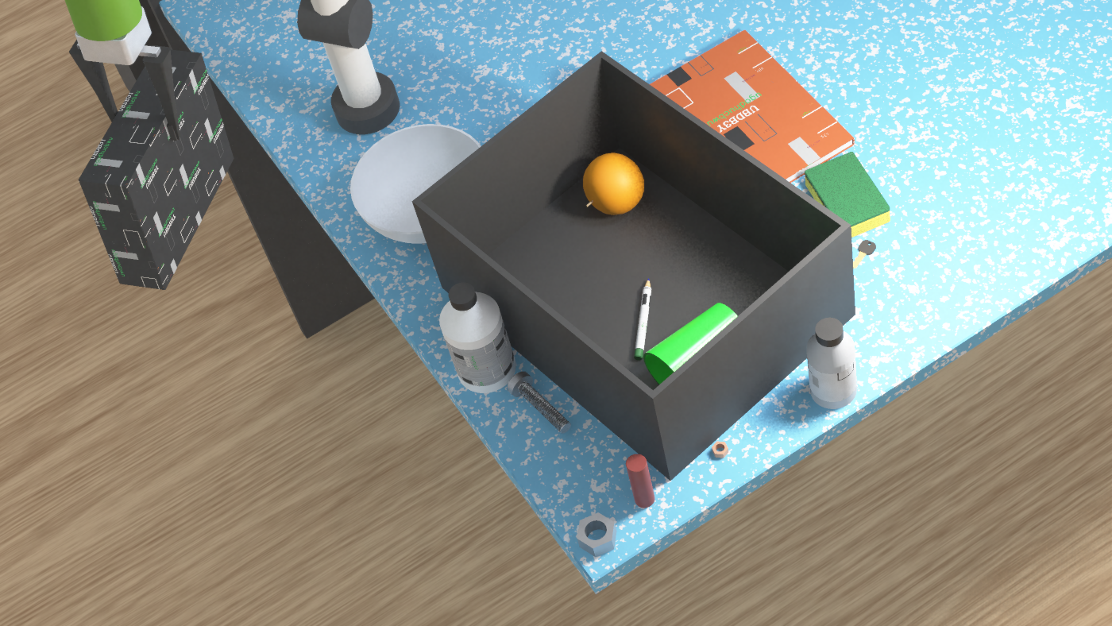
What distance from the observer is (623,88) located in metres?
2.274

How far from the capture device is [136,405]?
333.9 centimetres

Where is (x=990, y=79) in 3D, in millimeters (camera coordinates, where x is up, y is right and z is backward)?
(290, 540, -2374)

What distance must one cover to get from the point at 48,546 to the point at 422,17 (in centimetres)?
120.2

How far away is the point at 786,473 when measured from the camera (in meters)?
3.057

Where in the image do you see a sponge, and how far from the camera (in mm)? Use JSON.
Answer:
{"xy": [848, 193], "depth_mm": 2272}

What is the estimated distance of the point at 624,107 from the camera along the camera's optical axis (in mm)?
2309

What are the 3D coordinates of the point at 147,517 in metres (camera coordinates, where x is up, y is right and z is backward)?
(-0.343, -0.686, -3.201)

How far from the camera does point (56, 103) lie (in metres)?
3.801

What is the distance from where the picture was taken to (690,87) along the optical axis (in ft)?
7.960

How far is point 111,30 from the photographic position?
6.177 feet

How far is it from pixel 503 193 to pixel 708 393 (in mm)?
395

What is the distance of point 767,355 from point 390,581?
114.1 centimetres

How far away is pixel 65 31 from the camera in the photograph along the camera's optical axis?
391.9 cm

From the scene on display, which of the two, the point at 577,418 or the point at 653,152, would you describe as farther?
the point at 653,152

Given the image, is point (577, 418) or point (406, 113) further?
point (406, 113)

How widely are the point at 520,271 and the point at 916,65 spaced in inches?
22.43

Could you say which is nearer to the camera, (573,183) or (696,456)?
(696,456)
